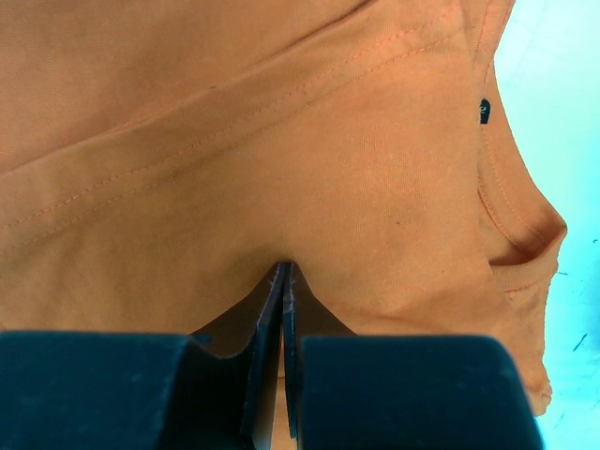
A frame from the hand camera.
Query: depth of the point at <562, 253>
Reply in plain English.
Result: The camera is separated from the point at <562, 253> by 180 mm.
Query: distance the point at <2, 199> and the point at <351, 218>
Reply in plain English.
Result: Going straight from the point at <2, 199> to the point at <351, 218> covers 116 mm.
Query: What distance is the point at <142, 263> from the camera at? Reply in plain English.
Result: The distance from the camera to the point at <142, 263> is 133 mm.
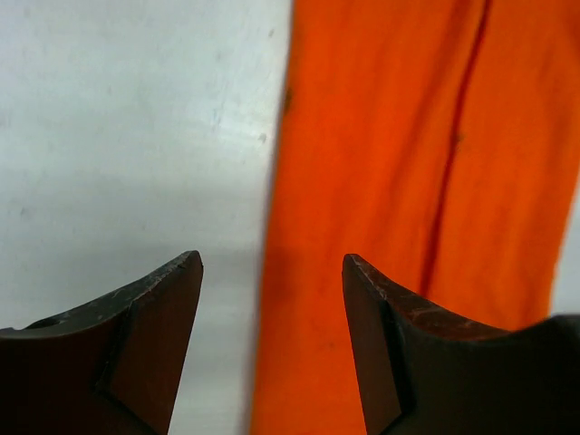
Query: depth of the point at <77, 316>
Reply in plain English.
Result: The camera is separated from the point at <77, 316> by 81 mm.
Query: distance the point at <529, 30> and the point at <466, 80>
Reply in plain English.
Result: Going straight from the point at <529, 30> to the point at <466, 80> covers 51 mm.
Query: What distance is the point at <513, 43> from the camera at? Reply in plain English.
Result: The distance from the camera to the point at <513, 43> is 211 mm.
